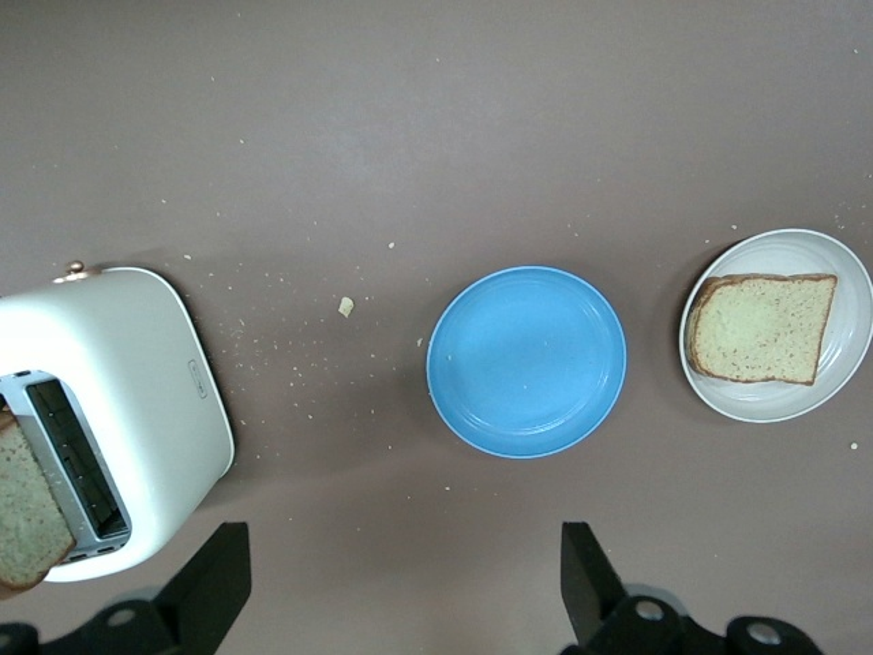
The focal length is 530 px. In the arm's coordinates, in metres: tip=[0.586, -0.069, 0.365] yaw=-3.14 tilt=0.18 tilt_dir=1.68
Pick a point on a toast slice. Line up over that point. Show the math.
Toast slice: pixel (29, 511)
Spot straight below the gripper: (422, 295)
Error right in the picture ≈ -0.276 m
Error up in the picture ≈ -0.110 m
Picture right, in the arm's axes = (cos(yaw), sin(yaw)) = (cos(-3.14), sin(-3.14)) = (-1.000, -0.002)
Picture up, in the arm's axes = (-sin(yaw), cos(yaw)) = (0.002, -1.000)
Move = error right · picture right + error up · picture up = -0.276 · (-1.000, -0.002) + (-0.110) · (0.002, -1.000) = (0.276, 0.111) m
Target = tip + move = (0.586, -0.069) + (0.276, 0.111) = (0.862, 0.042) m
Length of the move = √(0.276² + 0.111²) = 0.297 m
Lined up before moving (within 0.02 m)? 0.297 ≥ 0.02, so no
